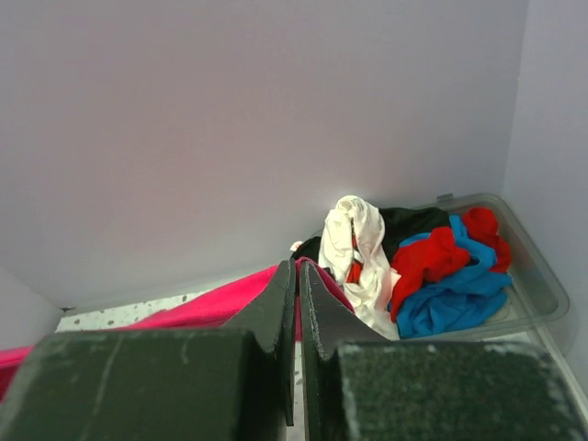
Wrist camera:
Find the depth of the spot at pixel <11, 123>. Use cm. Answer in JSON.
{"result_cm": 63.9}
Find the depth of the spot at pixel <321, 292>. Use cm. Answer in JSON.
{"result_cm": 10.6}
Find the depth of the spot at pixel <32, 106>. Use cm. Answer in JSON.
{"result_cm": 61.8}
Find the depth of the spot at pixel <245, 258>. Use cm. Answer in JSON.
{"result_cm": 89.3}
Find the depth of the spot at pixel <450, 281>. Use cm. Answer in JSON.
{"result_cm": 61.5}
